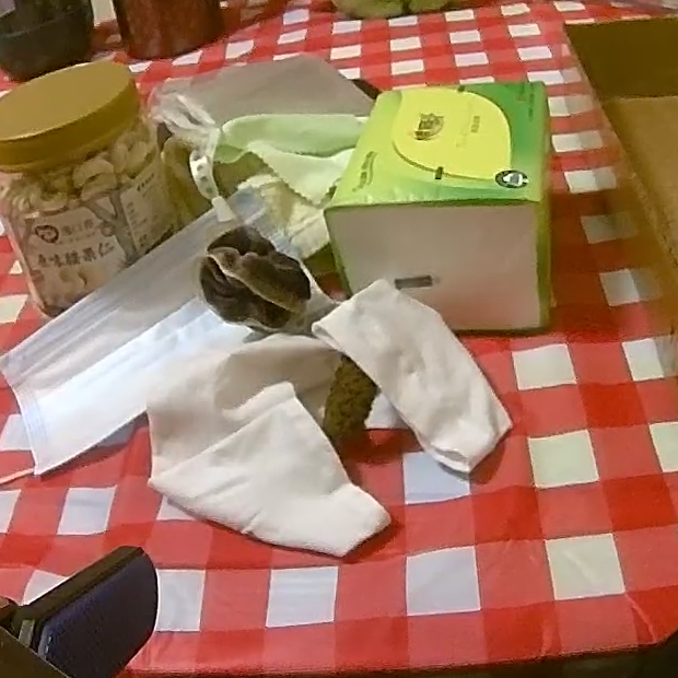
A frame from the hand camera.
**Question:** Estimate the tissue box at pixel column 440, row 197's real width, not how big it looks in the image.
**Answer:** roughly 9.9 centimetres

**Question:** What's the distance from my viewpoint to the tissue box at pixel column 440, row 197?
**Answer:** 35.7 centimetres or so.

